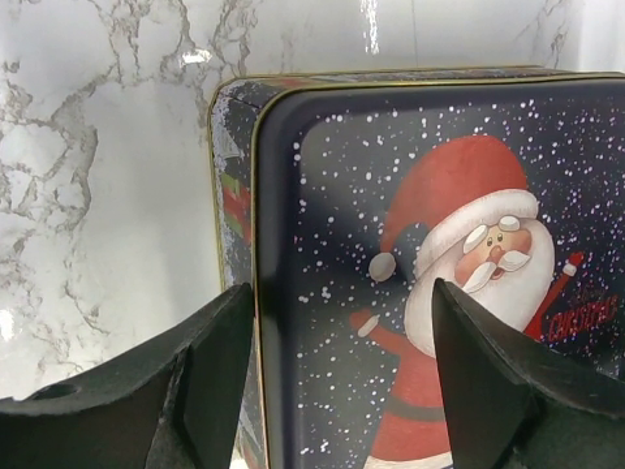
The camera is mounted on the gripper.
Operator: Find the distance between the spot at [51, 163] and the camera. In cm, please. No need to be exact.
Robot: 16
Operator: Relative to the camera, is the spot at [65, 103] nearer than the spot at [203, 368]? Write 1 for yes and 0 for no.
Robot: 0
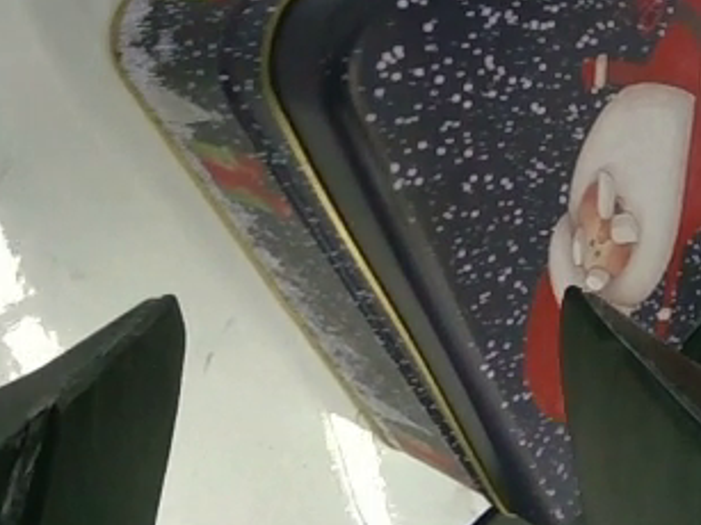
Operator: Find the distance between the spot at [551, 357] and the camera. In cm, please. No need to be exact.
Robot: 21
